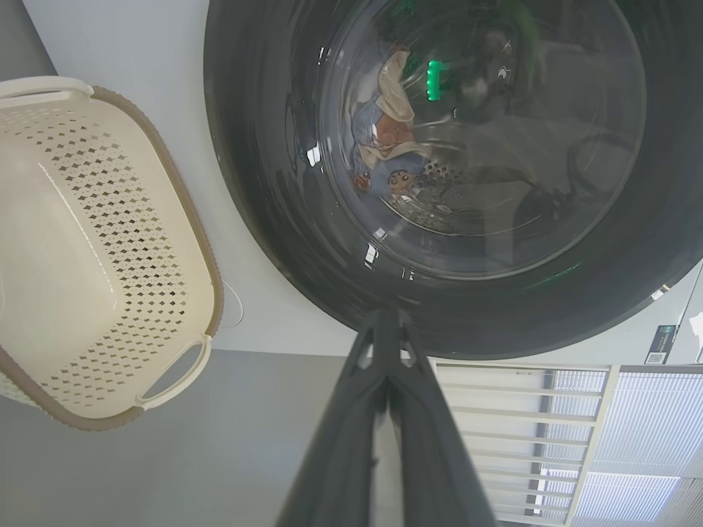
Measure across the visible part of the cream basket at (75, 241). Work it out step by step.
Real span ≈ 28.8 cm
Endpoints: (75, 80), (75, 426)
Apparent span = 426 - 80 = 346 px
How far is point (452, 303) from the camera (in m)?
0.389
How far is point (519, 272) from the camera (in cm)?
37.0
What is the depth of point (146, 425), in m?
0.464
